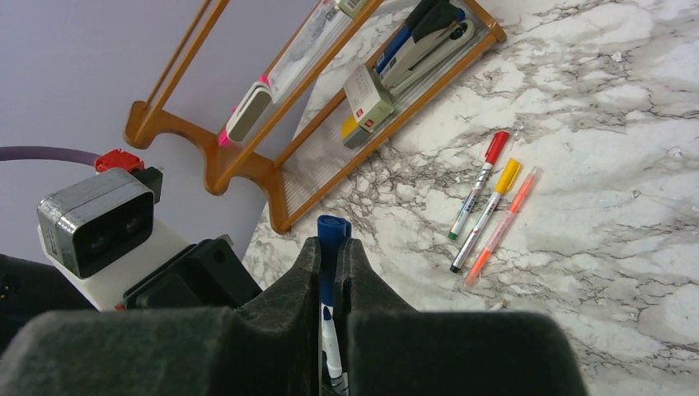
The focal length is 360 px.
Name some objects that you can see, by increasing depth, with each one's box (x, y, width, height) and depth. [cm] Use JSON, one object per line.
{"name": "orange highlighter pen", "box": [465, 167, 73, 117], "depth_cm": 38.9}
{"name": "yellow marker", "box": [450, 158, 71, 115], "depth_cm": 39.6}
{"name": "red marker", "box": [448, 131, 61, 109], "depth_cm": 42.0}
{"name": "clear plastic case", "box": [266, 1, 86, 102], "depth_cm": 51.3}
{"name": "small cardboard box", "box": [344, 64, 50, 68], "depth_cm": 55.9}
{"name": "wooden rack", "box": [124, 0, 382, 233], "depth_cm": 70.5}

